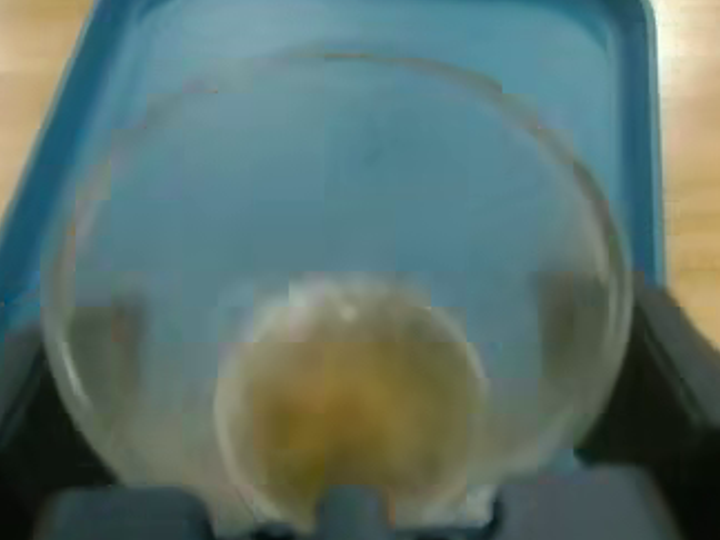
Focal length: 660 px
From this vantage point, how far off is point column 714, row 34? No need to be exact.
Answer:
Roughly 22 centimeters from the viewpoint.
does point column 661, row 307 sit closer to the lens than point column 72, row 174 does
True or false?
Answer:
True
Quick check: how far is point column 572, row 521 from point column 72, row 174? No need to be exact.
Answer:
I get 18 centimeters.
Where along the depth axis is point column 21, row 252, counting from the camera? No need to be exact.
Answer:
Estimated at 18 centimeters.
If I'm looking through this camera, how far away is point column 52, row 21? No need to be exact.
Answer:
Looks like 23 centimeters.
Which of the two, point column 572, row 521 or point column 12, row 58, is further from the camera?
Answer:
Point column 12, row 58 sits farther back.
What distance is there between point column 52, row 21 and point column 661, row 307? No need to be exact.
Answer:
Around 22 centimeters, point to point.
